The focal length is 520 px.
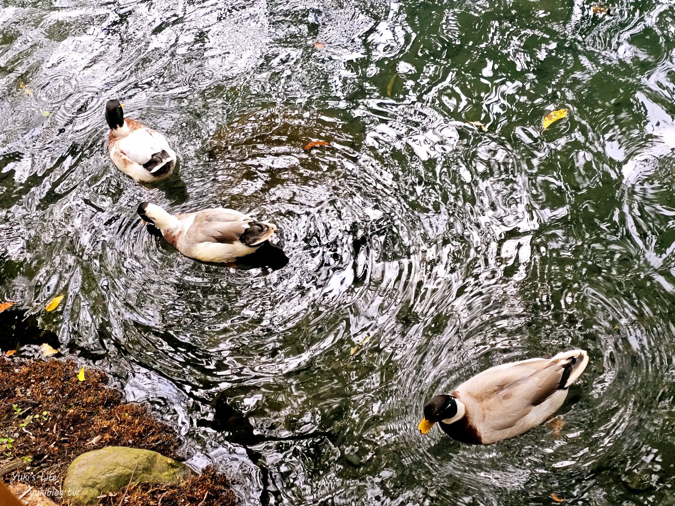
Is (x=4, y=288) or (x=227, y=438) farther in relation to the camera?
(x=4, y=288)

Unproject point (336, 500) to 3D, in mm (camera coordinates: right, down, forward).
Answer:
(-7, 1626, 3410)

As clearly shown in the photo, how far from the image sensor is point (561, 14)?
20.7ft

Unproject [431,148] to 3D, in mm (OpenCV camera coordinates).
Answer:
(957, -1065, 5293)

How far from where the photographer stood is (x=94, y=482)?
321cm

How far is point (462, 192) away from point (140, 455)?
345 centimetres

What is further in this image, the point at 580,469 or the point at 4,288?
the point at 4,288

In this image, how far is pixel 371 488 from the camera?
3.45 m

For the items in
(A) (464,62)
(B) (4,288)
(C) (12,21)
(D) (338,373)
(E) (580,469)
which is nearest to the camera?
(E) (580,469)

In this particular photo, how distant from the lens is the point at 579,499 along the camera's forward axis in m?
3.27

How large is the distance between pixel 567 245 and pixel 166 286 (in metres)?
3.53

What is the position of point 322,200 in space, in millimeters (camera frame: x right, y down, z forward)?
(-141, -504, 5023)

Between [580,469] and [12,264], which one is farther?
[12,264]

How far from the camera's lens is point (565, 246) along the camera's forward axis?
4.39m

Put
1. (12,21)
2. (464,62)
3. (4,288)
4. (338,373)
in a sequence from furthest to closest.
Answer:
(12,21) > (464,62) > (4,288) > (338,373)

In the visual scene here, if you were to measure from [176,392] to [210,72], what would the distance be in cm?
426

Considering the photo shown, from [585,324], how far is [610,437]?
2.74 ft

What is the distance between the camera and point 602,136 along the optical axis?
5.10m

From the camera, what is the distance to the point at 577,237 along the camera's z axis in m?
4.43

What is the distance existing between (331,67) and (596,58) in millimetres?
3007

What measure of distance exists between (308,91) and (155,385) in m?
3.76

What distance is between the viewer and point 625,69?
560 cm

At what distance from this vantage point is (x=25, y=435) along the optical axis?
3.66 meters
